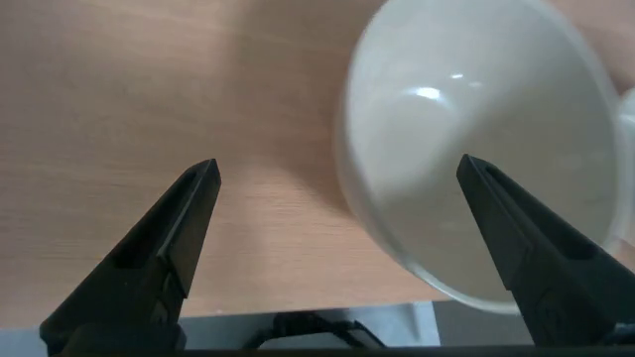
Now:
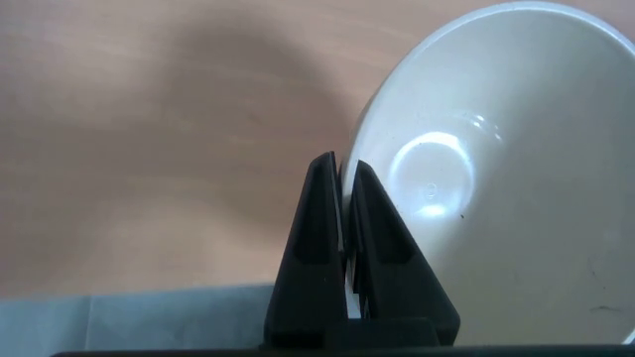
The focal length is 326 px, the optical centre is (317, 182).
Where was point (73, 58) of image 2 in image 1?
[68, 16]
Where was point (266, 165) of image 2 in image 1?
[304, 160]
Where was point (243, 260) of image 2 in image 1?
[274, 279]
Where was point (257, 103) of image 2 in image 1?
[296, 79]
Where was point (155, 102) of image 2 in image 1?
[169, 77]
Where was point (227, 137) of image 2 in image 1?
[258, 123]
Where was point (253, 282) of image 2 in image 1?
[284, 305]
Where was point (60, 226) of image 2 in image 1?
[57, 235]
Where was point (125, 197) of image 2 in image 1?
[134, 200]
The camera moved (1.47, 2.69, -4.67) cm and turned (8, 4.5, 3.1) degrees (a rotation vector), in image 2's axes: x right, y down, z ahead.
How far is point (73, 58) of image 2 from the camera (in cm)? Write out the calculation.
Match in image 1: (68, 16)
Lens distortion: small
Corrected for the turn = (68, 16) rotated by (-8, -4.5, -3.1) degrees = (33, 75)
Shift in x = 33 - 73 = -40 px
Pixels from centre = 33 - 317 = -284 px
Depth = (focal length * move right - pixels from centre * move ahead) / shift = (326 * 1.47 - (-284) * (-4.67)) / (-40) = (479.22 - 1326.28) / (-40) = -847.06 / (-40) = 21.2 cm
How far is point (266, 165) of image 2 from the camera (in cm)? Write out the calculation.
Match in image 1: (304, 160)
Lens distortion: small
Corrected for the turn = (304, 160) rotated by (-8, -4.5, -3.1) degrees = (278, 207)
Shift in y = 207 - 165 = 42 px
Pixels from centre = 207 - 182 = 25 px
Depth = (focal length * move down - pixels from centre * move ahead) / shift = (326 * 2.69 - 25 * (-4.67)) / 42 = (876.94 - (-116.75)) / 42 = 993.69 / 42 = 23.7 cm
